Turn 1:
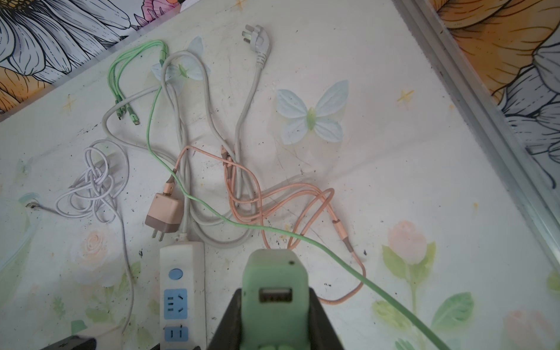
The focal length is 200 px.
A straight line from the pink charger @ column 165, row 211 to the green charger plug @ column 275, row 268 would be 26cm long.
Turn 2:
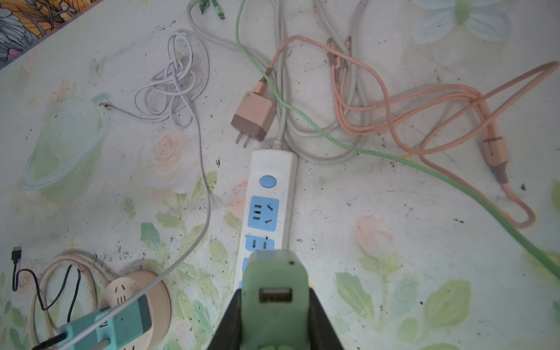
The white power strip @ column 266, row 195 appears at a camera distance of 22cm.
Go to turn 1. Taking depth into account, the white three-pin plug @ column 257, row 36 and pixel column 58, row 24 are 37cm apart.
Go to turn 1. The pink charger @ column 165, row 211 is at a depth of 27cm.
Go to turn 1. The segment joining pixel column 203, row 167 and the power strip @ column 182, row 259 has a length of 13cm.
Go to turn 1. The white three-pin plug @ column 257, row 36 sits 31cm from the camera.
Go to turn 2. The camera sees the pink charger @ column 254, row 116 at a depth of 24cm.
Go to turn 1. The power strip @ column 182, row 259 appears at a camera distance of 25cm.
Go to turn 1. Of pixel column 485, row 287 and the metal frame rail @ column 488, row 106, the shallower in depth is pixel column 485, row 287.
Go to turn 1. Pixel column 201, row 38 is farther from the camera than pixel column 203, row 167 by 5cm.
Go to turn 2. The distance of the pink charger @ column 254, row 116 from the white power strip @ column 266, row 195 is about 9cm.
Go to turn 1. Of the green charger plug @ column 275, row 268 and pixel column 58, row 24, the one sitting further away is pixel column 58, row 24.
